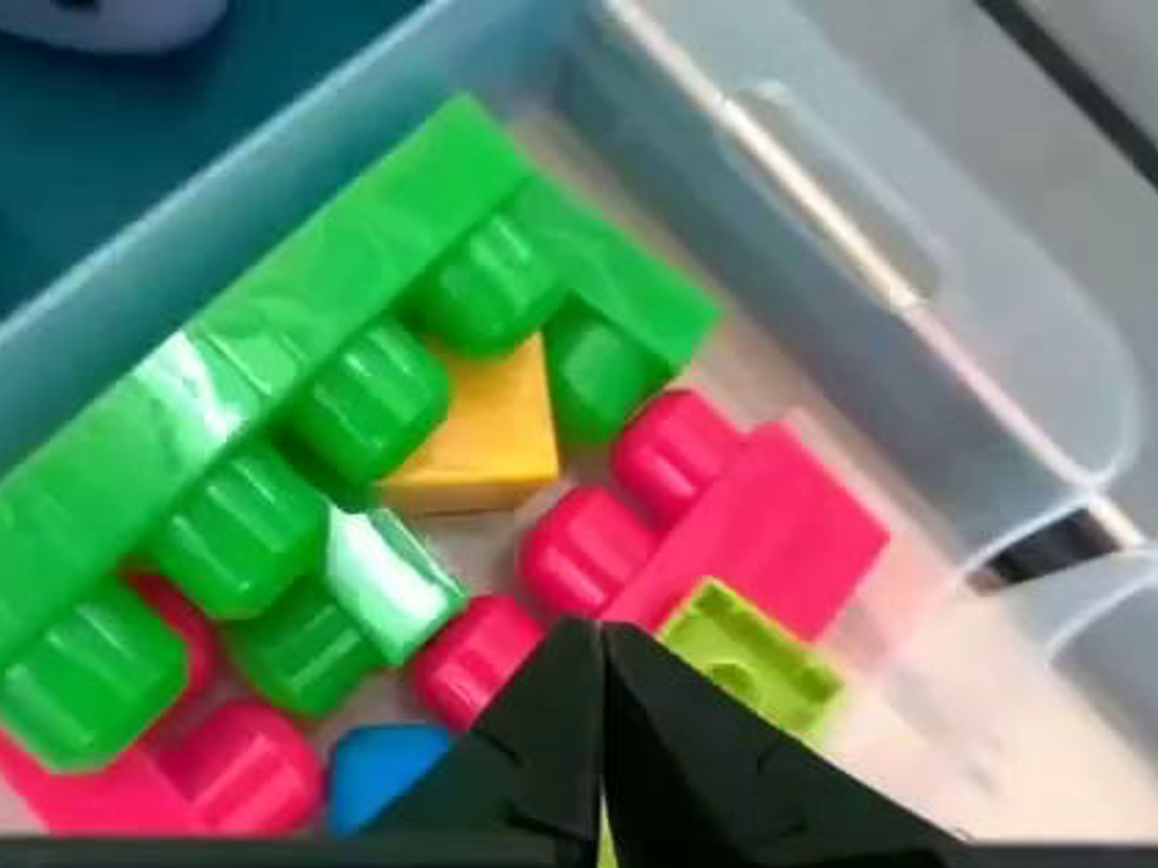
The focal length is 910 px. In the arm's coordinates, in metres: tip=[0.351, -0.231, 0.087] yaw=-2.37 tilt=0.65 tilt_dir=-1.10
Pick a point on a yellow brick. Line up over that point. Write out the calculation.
Yellow brick: at (479, 465)
Going straight down, the gripper lands at: (465, 692)
Offset right in the picture ≈ -0.006 m
Offset up in the picture ≈ 0.040 m
Picture right, in the arm's axes = (cos(yaw), sin(yaw)) = (cos(-2.37), sin(-2.37)) = (-0.717, -0.697)
Picture up, in the arm's axes = (-sin(yaw), cos(yaw)) = (0.697, -0.717)
Move = offset right × picture right + offset up × picture up = -0.006 × (-0.717, -0.697) + 0.040 × (0.697, -0.717) = (0.032, -0.024) m
Goal = tip + move = (0.351, -0.231) + (0.032, -0.024) = (0.383, -0.255) m
Length of the move = √(0.032² + (-0.024)²) = 0.040 m
Lined up to begin with (within 0.02 m)? 0.040 ≥ 0.02, so no
